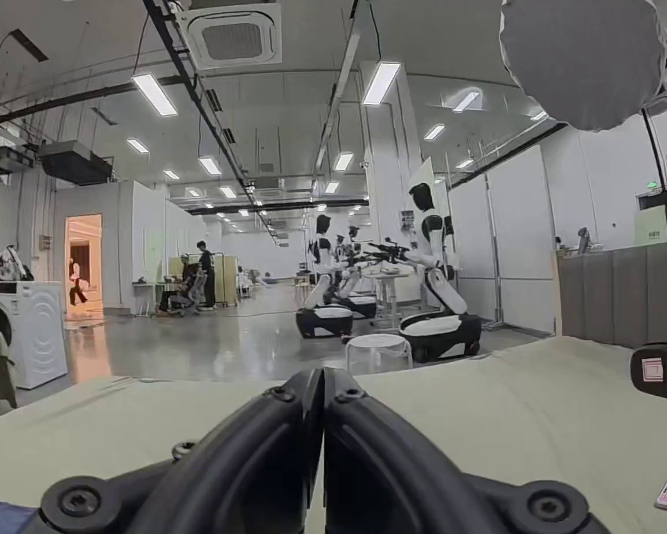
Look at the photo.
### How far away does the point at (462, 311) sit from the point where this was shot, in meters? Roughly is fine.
2.8

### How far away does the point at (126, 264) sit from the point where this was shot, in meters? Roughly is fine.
6.4

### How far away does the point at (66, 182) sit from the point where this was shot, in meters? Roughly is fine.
6.2

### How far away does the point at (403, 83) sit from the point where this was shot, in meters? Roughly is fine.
6.5

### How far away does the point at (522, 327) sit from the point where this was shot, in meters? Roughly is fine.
3.1

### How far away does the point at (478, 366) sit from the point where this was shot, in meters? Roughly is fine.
1.1

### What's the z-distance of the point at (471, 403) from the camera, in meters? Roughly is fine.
0.8

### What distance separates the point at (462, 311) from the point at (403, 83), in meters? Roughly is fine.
5.8

